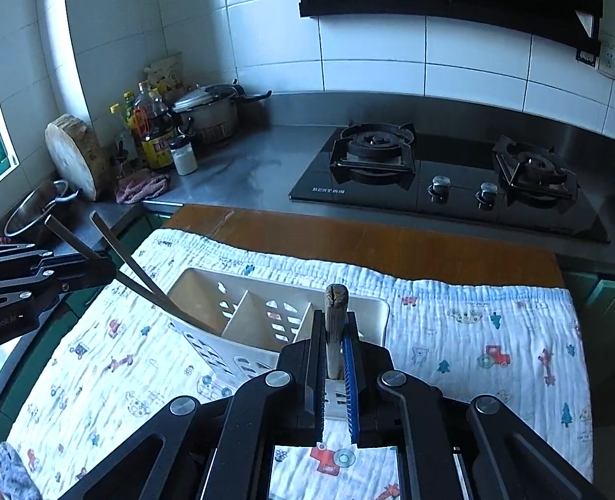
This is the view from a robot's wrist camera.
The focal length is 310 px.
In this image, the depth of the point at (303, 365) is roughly 9 cm.
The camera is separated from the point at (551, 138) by 69 cm.
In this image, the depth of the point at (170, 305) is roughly 25 cm.
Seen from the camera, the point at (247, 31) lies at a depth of 84 cm.
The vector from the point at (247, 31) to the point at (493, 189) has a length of 92 cm.
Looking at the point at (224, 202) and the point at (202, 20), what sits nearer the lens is the point at (224, 202).
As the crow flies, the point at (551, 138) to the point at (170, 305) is 107 cm.
